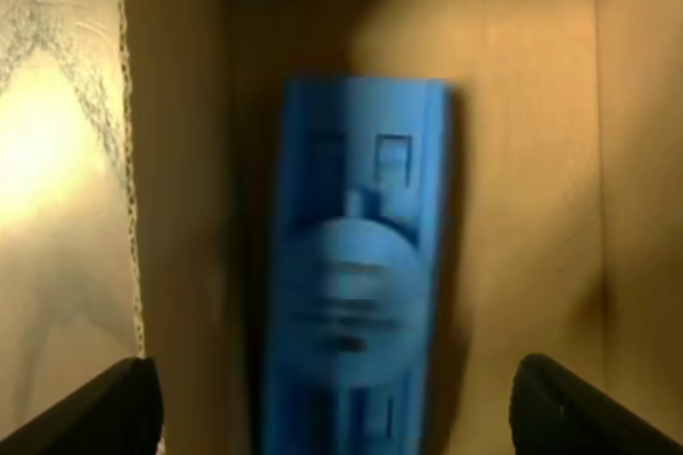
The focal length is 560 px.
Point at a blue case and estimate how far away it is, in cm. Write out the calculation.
Location: (363, 127)
Edge pixels: (272, 283), (433, 297)
Apparent size = √((433 - 272)² + (297 - 283)²) = 162 px
Actual size ≈ 5.0 cm
Distance = focal length · actual size / apparent size = 560 · 5.0 / 162 = 17.3 cm
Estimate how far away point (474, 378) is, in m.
0.207
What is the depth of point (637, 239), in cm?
18.1
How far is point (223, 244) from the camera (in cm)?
17.1
